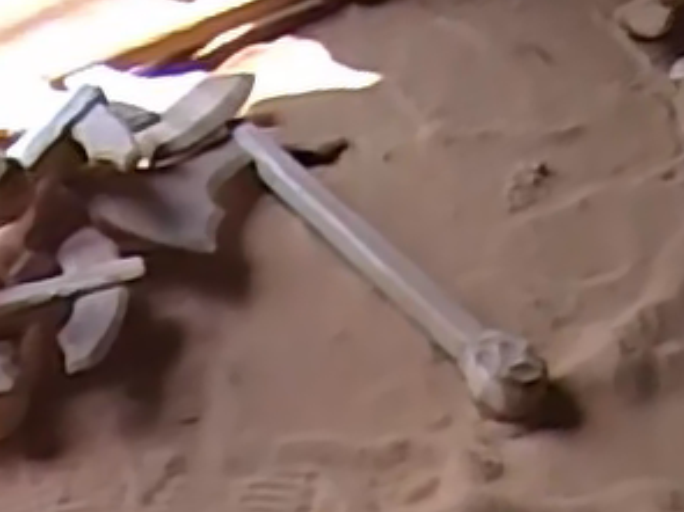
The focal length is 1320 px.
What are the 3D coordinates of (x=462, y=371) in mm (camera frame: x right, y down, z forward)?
(86, 82, 941)

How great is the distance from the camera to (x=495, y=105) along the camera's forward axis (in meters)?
1.184

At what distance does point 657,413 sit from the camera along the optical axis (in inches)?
36.28

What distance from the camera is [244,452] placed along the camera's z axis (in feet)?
3.027

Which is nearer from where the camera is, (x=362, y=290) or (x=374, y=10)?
(x=362, y=290)

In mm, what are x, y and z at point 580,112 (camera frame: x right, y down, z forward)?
(214, -129, 1164)

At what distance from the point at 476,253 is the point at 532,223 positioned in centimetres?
6.2

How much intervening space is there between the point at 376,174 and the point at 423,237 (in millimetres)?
93

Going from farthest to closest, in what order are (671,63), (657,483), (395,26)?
(395,26)
(671,63)
(657,483)

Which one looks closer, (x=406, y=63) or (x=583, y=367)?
(x=583, y=367)

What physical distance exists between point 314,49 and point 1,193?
0.443 metres

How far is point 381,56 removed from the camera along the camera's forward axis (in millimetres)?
1276

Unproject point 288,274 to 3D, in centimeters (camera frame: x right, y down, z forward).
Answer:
(-4.1, 1.4, 104.6)

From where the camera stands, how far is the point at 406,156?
1138 mm

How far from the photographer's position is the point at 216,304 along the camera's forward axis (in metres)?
1.030

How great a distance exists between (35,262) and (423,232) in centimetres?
29.9

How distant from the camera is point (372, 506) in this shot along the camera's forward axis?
88.4cm

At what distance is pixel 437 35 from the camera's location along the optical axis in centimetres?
131.5

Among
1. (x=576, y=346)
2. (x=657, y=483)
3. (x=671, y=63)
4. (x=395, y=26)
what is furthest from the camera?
(x=395, y=26)

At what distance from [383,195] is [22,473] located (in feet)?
1.187

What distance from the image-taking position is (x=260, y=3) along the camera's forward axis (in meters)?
1.309

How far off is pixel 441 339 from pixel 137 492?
24.0 cm

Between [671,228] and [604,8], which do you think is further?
[604,8]
